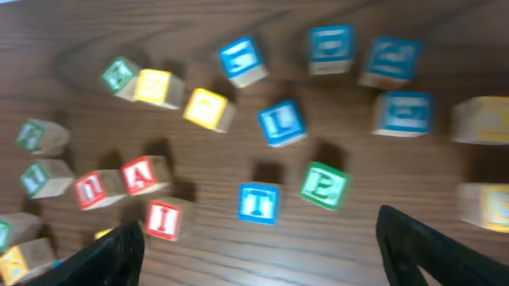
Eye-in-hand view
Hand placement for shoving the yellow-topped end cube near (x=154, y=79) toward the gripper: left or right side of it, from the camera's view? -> Left
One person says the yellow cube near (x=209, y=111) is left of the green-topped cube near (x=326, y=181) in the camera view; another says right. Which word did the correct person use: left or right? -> Left
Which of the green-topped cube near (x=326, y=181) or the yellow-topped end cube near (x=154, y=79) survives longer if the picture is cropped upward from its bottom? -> The yellow-topped end cube
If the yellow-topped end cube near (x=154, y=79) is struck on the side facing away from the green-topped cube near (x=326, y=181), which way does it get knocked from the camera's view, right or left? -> Right
